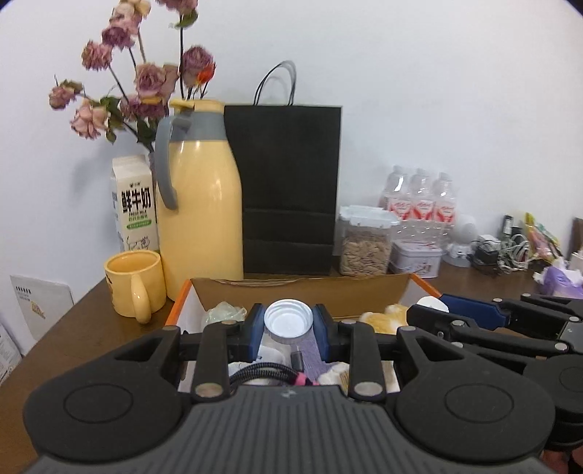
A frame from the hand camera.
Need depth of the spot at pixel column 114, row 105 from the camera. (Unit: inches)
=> 16.1 in, roughly.
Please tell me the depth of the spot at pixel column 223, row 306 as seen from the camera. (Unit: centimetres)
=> The camera is 30.7 cm from the spot at pixel column 223, row 306.
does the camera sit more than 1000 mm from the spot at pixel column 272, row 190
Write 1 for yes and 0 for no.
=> 0
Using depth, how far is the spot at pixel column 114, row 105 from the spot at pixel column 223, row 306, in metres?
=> About 0.455 m apart.
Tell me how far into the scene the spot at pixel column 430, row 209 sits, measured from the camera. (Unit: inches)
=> The depth is 22.7 in.
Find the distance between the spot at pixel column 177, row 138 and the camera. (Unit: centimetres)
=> Maybe 34.6 cm.
